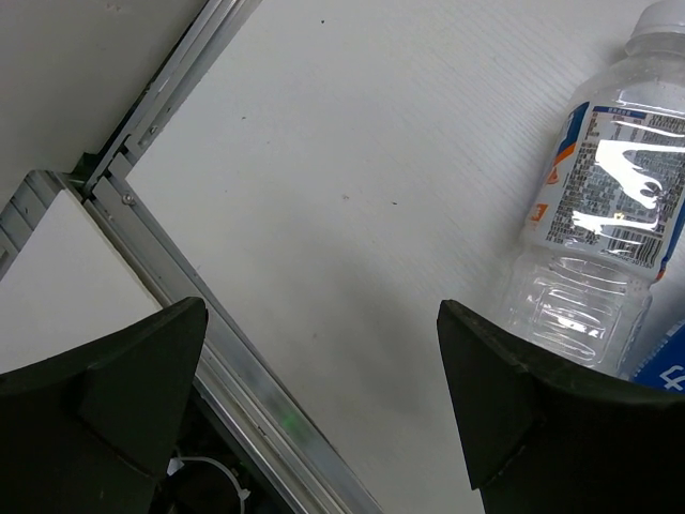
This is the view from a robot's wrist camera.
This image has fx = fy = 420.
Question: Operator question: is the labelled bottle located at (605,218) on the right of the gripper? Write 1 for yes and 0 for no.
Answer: 1

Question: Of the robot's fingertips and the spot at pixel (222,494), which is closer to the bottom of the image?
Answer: The spot at pixel (222,494).

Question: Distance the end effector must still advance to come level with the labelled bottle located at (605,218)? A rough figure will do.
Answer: 6 cm.

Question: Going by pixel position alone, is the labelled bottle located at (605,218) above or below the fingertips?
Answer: Above.

